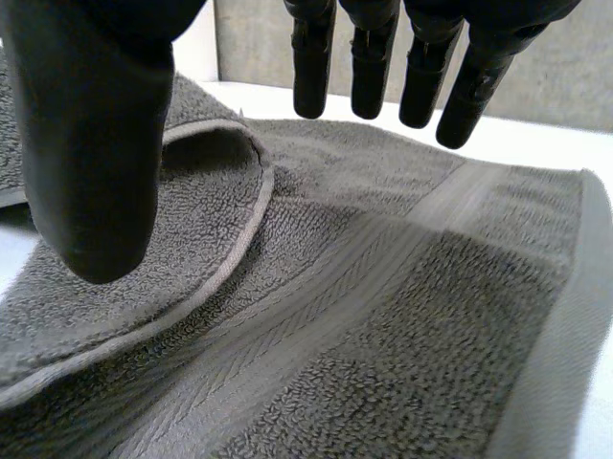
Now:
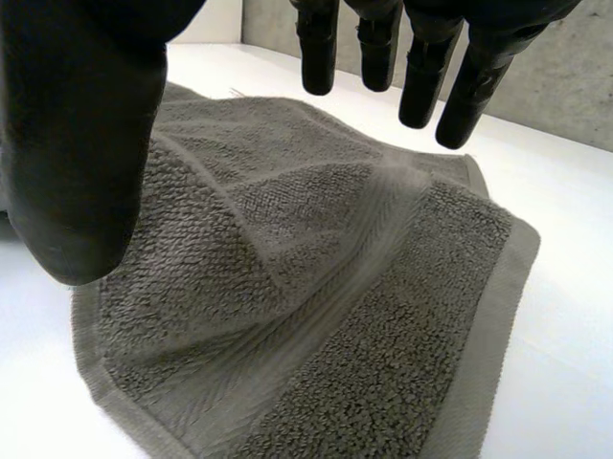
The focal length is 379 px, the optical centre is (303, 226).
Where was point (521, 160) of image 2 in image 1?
[538, 157]
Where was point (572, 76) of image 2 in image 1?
[576, 61]
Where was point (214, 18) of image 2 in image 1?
[187, 59]
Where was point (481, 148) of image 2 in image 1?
[489, 151]
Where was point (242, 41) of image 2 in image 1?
[220, 78]
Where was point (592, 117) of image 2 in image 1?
[608, 101]
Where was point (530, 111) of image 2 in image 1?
[535, 106]
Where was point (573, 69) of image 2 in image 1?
[576, 53]
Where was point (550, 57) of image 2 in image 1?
[548, 45]
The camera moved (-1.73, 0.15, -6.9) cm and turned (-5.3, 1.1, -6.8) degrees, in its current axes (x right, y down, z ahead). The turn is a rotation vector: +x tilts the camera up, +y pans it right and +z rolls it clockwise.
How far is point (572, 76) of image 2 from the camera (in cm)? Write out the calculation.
Match in image 1: (576, 61)
Lens distortion: small
Without the rotation = (576, 61) rotated by (5.3, -1.1, 6.8) degrees = (596, 55)
Parallax in x = 596 - 572 = 24 px
Pixels from centre = 596 - 303 = 293 px
Depth = (focal length × move right - pixels from centre × move ahead) / parallax = (379 × (-1.73) - 293 × (-6.9)) / 24 = (-655.67 - (-2021.7)) / 24 = 1366.03 / 24 = 56.9 cm
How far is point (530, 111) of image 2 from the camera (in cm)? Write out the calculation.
Match in image 1: (535, 106)
Lens distortion: small
Without the rotation = (535, 106) rotated by (5.3, -1.1, 6.8) degrees = (547, 97)
Parallax in x = 547 - 530 = 17 px
Pixels from centre = 547 - 303 = 244 px
Depth = (focal length × move right - pixels from centre × move ahead) / parallax = (379 × (-1.73) - 244 × (-6.9)) / 17 = (-655.67 - (-1683.6)) / 17 = 1027.93 / 17 = 60.5 cm
